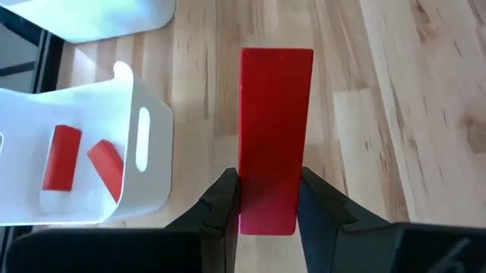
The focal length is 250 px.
In the real world, how long is the red bar at column 66, row 139? No need to be exact.
Best guess, 8 cm.

Give your best guess for how wide the red block at column 276, row 69 is. No need to be exact.
2 cm, roughly.

Estimate the physical length of the red block at column 276, row 69 from the picture. No need to be exact.
It's 7 cm long.

What depth would a depth sensor at the camera report for the red block at column 276, row 69? No need to be exact.
It's roughly 8 cm from the lens.

